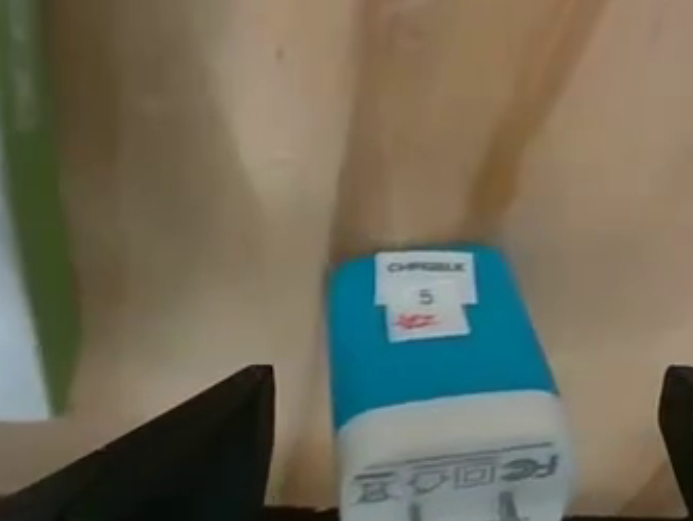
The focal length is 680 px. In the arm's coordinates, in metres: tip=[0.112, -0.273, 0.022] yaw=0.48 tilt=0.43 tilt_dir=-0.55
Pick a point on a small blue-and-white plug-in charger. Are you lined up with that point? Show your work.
Small blue-and-white plug-in charger: at (440, 401)
Where the gripper would land: (474, 394)
Gap right in the picture ≈ -0.010 m
Gap up in the picture ≈ 0.019 m
Picture right, in the arm's axes = (cos(yaw), sin(yaw)) = (cos(0.48), sin(0.48)) = (0.887, 0.462)
Picture up, in the arm's axes = (-sin(yaw), cos(yaw)) = (-0.462, 0.887)
Move = gap right × picture right + gap up × picture up = -0.010 × (0.887, 0.462) + 0.019 × (-0.462, 0.887) = (-0.018, 0.012) m
Goal = tip + move = (0.112, -0.273) + (-0.018, 0.012) = (0.094, -0.261) m
Distance to move = √((-0.018)² + 0.012²) = 0.022 m
Lined up (within 0.02 m)? 0.022 ≥ 0.02, so no
